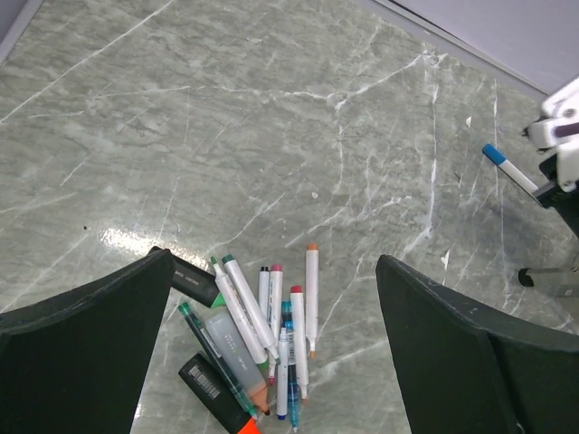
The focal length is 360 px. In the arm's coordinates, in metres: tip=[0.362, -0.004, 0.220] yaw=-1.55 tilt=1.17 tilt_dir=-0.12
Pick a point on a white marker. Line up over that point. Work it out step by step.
White marker: pixel (268, 341)
Going straight down, the gripper lands at: (222, 289)
Offset right in the image ≈ 0.044 m
Offset up in the image ≈ -0.045 m
Image right, in the arm's axes = (cos(yaw), sin(yaw)) = (cos(-1.55), sin(-1.55)) = (0.021, -1.000)
Image up, in the arm's axes = (-sin(yaw), cos(yaw)) = (1.000, 0.021)
Move = offset right × image right + offset up × image up = 0.044 × (0.021, -1.000) + (-0.045) × (1.000, 0.021) = (-0.044, -0.045) m
New position = tip + move = (0.362, -0.004) + (-0.044, -0.045) = (0.318, -0.049) m
Length of the move = √((-0.044)² + (-0.045)²) = 0.063 m
Lined up already (within 0.02 m)? 0.063 ≥ 0.02, so no
